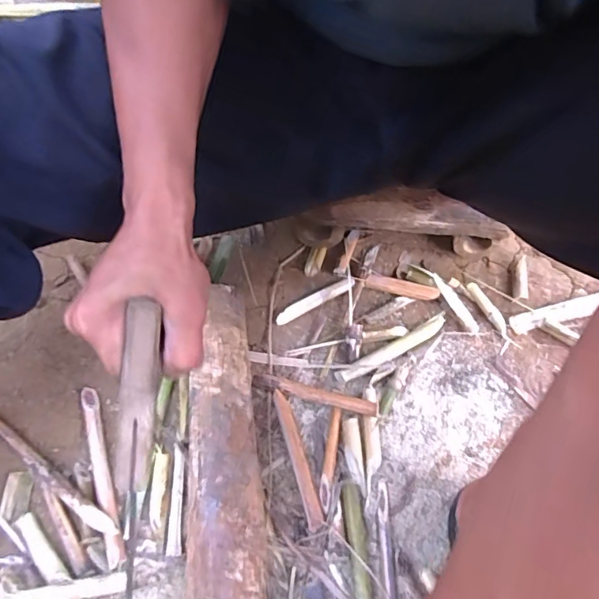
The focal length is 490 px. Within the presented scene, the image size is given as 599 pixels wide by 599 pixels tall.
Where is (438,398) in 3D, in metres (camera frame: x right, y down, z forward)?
(0.148, 0.105, 0.508)

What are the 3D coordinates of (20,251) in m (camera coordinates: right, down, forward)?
(-0.230, -0.039, 0.410)

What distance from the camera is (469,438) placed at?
0.49 metres

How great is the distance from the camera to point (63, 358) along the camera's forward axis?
0.54m

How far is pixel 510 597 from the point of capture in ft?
0.61

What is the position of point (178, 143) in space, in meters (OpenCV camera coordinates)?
(-0.080, -0.103, 0.326)

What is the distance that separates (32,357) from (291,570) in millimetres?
353

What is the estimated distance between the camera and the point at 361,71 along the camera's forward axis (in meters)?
0.39

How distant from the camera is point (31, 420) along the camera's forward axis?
1.648 ft

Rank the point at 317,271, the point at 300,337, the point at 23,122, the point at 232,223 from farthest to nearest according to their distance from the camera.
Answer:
the point at 317,271
the point at 300,337
the point at 232,223
the point at 23,122

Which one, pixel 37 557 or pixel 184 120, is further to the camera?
pixel 37 557

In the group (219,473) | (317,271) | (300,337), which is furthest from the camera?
(317,271)

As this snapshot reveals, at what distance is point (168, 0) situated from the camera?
0.31m

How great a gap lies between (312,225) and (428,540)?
0.37 metres

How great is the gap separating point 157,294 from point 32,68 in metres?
0.20

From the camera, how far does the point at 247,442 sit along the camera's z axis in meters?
0.43

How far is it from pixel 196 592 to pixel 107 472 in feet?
0.48

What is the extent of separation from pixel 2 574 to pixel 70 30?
44.5cm

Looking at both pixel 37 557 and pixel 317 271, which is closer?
pixel 37 557

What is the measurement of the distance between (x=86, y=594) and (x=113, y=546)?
0.04 m

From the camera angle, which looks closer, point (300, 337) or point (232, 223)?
point (232, 223)

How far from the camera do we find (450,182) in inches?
15.15

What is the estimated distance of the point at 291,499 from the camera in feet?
1.50
